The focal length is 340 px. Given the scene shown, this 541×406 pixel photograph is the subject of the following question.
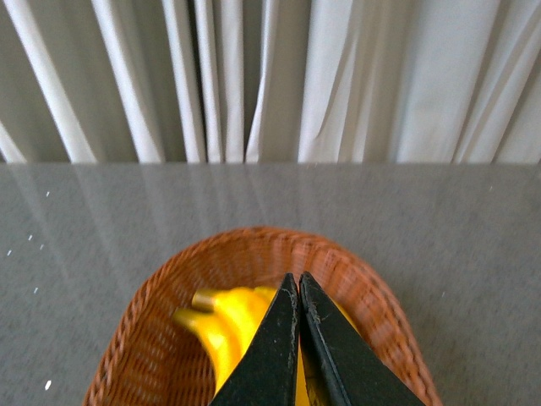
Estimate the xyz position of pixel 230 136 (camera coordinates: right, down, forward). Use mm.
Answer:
(-71, -124, 594)

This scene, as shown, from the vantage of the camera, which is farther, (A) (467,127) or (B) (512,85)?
(A) (467,127)

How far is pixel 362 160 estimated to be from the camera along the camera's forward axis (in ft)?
2.022

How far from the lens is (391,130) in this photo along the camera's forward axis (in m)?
0.601

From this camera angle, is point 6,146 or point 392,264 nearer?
point 392,264

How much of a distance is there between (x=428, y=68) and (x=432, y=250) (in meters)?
0.282

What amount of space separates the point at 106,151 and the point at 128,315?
467 mm

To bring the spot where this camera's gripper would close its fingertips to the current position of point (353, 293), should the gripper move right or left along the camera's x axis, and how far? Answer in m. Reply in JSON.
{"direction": "right", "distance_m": 0.071}

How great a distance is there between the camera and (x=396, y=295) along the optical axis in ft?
1.223

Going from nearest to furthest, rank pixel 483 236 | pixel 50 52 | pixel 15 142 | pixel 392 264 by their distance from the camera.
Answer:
1. pixel 392 264
2. pixel 483 236
3. pixel 50 52
4. pixel 15 142

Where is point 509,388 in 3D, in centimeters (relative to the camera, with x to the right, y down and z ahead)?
(20.8, 15.9, 29.2)

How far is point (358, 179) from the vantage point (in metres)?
0.574

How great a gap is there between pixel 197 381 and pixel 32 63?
1.828 ft

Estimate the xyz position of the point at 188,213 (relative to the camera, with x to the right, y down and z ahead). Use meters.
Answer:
(-0.123, 0.010, 0.505)

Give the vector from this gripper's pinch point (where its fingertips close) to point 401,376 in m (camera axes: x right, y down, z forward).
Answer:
(0.089, 0.103, 0.145)

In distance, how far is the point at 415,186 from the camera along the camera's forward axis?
1.829 ft

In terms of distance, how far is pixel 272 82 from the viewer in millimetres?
543

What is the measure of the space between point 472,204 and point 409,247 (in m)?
0.160

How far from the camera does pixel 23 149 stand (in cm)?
62.6

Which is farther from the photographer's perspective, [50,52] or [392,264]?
[50,52]

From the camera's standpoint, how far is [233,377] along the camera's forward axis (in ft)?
0.200

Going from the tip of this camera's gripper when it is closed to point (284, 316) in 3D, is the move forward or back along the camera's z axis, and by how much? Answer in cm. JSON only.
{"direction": "back", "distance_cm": 2.3}

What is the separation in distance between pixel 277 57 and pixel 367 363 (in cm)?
52.6

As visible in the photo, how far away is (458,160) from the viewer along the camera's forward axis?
607 mm

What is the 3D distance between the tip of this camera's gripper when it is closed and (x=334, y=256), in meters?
0.246

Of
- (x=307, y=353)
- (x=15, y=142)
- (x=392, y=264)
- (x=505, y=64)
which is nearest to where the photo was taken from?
(x=307, y=353)

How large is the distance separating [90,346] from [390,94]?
0.548m
